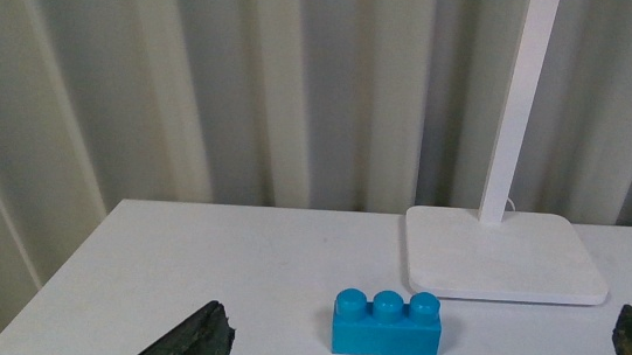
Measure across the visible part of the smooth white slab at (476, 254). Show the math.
Physical size: about 22.3 cm
Endpoints: (407, 250), (592, 261)
Size in pixels = sqrt((592 - 407)^2 + (261 - 250)^2) = 185 px
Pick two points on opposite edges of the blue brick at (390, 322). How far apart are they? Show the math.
Physical size: about 9.4 cm
Endpoints: (333, 320), (441, 325)
Size in pixels = sqrt((441 - 333)^2 + (325 - 320)^2) = 108 px
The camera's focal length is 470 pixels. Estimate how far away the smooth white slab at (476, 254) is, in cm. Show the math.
Distance = focal length * physical size / size in pixels = 470 * 22.3 / 185 = 56.7 cm
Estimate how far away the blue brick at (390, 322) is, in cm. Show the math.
Distance = focal length * physical size / size in pixels = 470 * 9.4 / 108 = 40.9 cm
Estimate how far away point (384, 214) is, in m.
0.664
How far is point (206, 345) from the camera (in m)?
0.086
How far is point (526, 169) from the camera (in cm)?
67.4
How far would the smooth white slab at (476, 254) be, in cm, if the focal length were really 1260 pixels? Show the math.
Distance = focal length * physical size / size in pixels = 1260 * 22.3 / 185 = 151.9 cm
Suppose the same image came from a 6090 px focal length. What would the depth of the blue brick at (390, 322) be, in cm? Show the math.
Distance = focal length * physical size / size in pixels = 6090 * 9.4 / 108 = 530.1 cm
